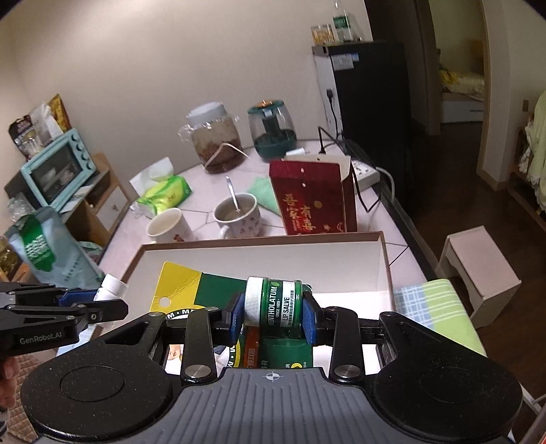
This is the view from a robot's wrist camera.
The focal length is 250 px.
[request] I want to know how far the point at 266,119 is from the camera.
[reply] 63.0cm
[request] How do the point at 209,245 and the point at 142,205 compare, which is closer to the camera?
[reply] The point at 209,245
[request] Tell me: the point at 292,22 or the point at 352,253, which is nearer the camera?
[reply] The point at 352,253
